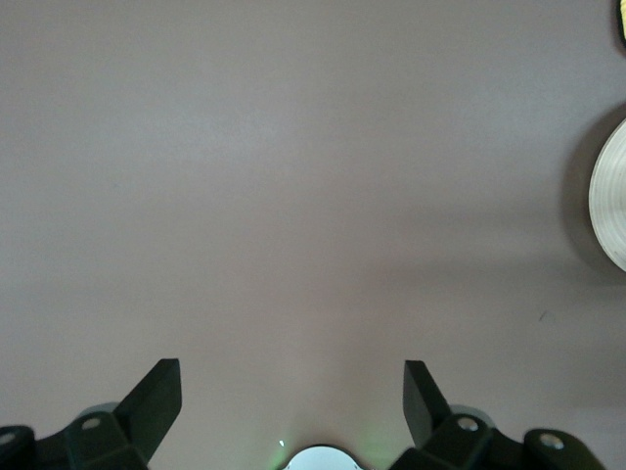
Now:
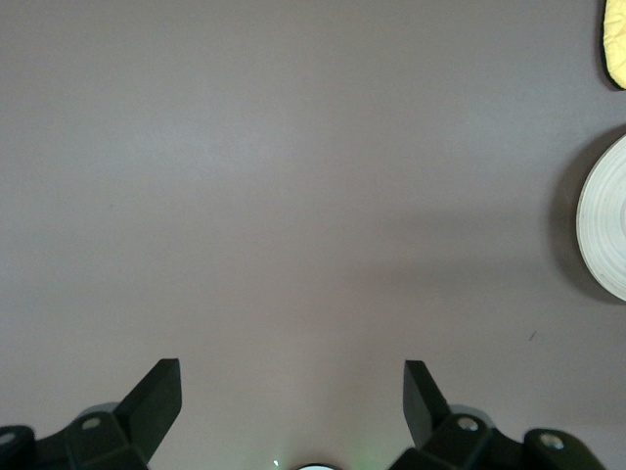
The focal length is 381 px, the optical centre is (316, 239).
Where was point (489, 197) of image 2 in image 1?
[498, 173]
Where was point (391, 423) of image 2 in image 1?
[398, 405]
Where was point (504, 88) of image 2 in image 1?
[514, 59]
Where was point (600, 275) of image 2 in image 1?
[613, 253]
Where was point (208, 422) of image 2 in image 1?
[214, 404]
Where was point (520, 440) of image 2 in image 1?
on the gripper
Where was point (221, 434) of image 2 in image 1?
[227, 415]
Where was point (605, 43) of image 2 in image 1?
[622, 8]
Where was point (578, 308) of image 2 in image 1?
[590, 288]
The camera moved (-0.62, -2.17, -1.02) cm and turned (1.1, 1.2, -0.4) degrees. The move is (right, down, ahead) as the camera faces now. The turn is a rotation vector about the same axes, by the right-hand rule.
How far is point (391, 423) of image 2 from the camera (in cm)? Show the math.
In image 1: (398, 405)
Lens distortion: small
With the camera's turn undone = (398, 405) rotated by (-1.1, -1.2, 0.4) degrees = (389, 414)
Parallax in y = 414 − 423 = -9 px, too small to triangulate
Estimated depth ≈ 68.5 cm
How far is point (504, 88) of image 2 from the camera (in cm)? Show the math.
In image 1: (514, 59)
Lens distortion: small
With the camera's turn undone = (514, 59) rotated by (-1.1, -1.2, 0.4) degrees = (504, 71)
Parallax in y = 71 − 88 = -17 px
Pixels from centre = 71 − 239 = -168 px
Depth = (focal length × move down − pixels from centre × move ahead) ÷ parallax = (381 × (-2.17) − (-168) × (-1.02)) ÷ (-17) = (-826.77 − 171.36) ÷ (-17) = -998.13 ÷ (-17) = 58.7 cm
